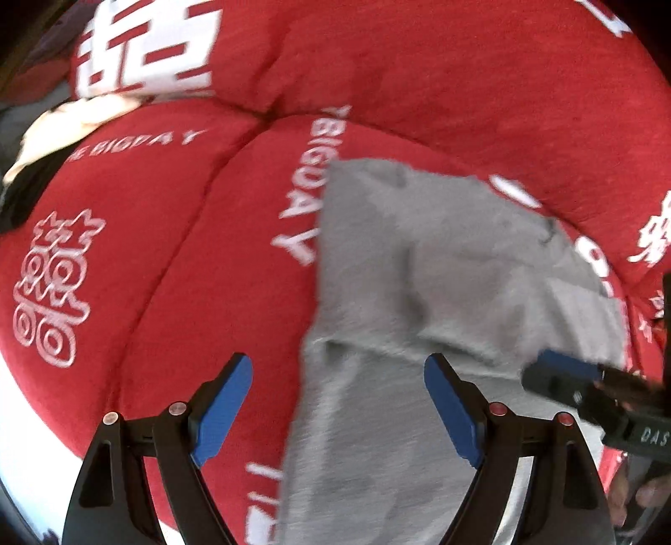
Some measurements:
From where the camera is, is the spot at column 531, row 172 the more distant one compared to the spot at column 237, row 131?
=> No.
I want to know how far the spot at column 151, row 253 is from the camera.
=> Approximately 20.1 centimeters.
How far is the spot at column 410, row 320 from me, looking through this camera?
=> Approximately 17.6 centimeters.
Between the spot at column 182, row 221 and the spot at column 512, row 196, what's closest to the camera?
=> The spot at column 182, row 221.
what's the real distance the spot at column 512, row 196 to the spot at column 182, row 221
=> Approximately 39.1 centimeters.
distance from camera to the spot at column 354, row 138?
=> Approximately 25.9 centimeters.
